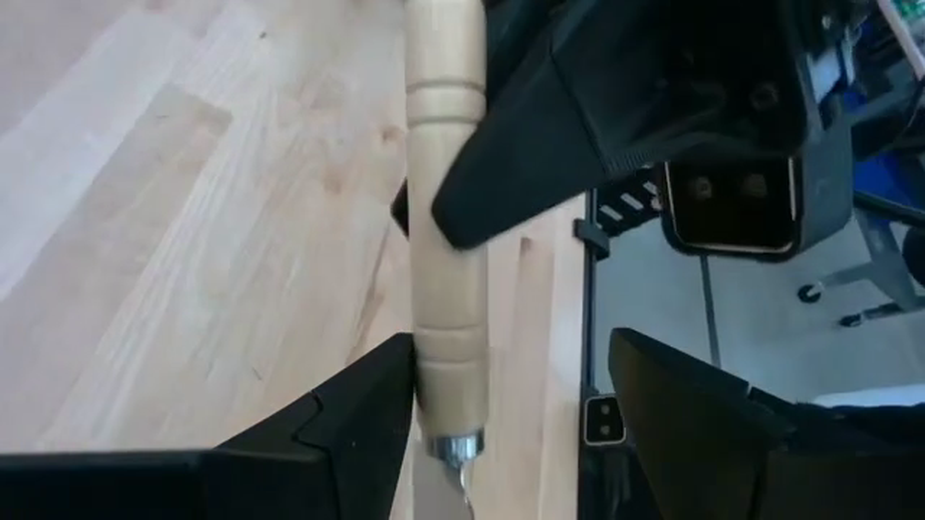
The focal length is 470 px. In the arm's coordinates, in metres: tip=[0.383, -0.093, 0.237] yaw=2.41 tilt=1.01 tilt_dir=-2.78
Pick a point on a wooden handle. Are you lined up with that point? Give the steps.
Wooden handle: at (451, 389)
Spot straight below the gripper: (251, 451)
Offset right in the image ≈ -0.014 m (as if seen from straight overhead; perspective puts the point's pixel right of the landing spot)
Offset up in the image ≈ -0.011 m (as if seen from straight overhead; perspective puts the point's pixel above the landing spot)
Image right, in the arm's axes = (cos(yaw), sin(yaw)) = (cos(2.41), sin(2.41)) = (-0.744, 0.668)
Image up, in the arm's axes = (-sin(yaw), cos(yaw)) = (-0.668, -0.744)
Move = offset right * image right + offset up * image up = -0.014 * (-0.744, 0.668) + (-0.011) * (-0.668, -0.744) = (0.018, -0.001) m
Target = tip + move = (0.383, -0.093) + (0.018, -0.001) = (0.401, -0.094) m
Length of the move = sqrt(0.018^2 + (-0.001)^2) = 0.018 m
Lined up (within 0.02 m)? 0.018 < 0.02, so yes
